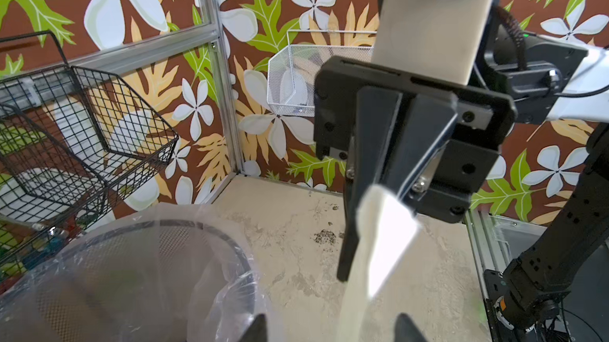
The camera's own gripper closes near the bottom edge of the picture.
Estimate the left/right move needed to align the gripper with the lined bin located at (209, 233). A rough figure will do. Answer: left: 144 millimetres
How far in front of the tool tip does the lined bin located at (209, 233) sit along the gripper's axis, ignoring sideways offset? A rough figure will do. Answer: 191 millimetres
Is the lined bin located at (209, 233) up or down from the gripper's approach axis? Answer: down
